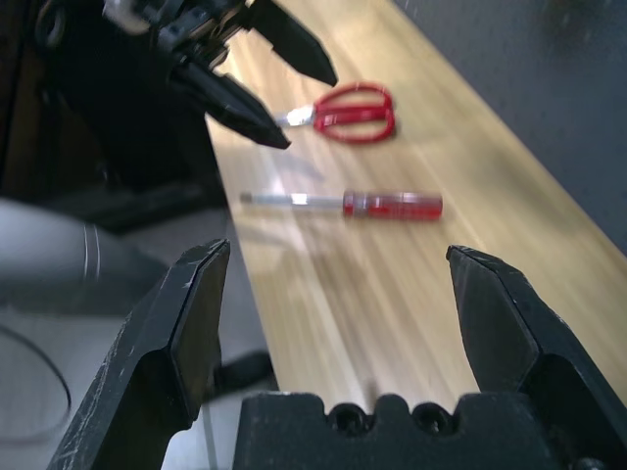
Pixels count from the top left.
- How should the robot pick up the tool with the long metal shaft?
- Grip it around its thick red handle and keep the metal tip pointed away from people.
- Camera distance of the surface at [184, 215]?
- 117 cm
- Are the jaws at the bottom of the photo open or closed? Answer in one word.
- Open
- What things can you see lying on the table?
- Red-handled scissors and a red screwdriver.
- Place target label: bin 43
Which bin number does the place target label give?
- The label gives bin 43.
